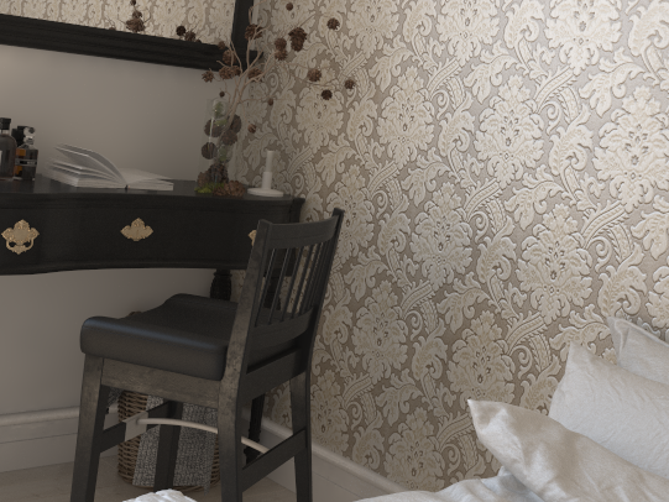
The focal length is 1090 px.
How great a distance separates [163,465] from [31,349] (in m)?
0.57

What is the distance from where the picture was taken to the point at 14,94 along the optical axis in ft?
9.79

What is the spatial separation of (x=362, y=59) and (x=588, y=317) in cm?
102

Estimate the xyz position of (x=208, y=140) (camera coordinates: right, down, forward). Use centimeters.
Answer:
(-36, -32, 312)

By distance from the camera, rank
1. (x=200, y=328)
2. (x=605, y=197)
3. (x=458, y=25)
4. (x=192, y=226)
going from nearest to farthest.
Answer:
(x=605, y=197)
(x=200, y=328)
(x=458, y=25)
(x=192, y=226)

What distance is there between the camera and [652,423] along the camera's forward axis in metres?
1.94

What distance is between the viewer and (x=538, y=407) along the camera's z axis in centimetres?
256

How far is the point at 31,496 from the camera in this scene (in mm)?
3031

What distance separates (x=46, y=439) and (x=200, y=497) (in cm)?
48

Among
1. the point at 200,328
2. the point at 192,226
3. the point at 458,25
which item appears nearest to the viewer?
the point at 200,328

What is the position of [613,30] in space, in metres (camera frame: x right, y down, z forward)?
(0.62, -0.49, 2.37)

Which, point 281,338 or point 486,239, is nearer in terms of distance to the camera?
point 281,338

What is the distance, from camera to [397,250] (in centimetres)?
292

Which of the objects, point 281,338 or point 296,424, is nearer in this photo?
point 281,338

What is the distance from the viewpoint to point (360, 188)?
3.04m

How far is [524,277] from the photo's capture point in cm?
258

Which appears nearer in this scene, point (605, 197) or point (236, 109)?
point (605, 197)

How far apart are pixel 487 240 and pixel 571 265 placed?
26 cm

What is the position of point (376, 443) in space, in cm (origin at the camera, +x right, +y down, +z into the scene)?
(11, 50, 299)

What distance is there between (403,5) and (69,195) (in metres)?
1.00

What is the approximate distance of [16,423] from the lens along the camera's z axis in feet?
10.4

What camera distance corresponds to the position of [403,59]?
290 cm

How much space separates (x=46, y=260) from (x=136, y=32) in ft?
2.66
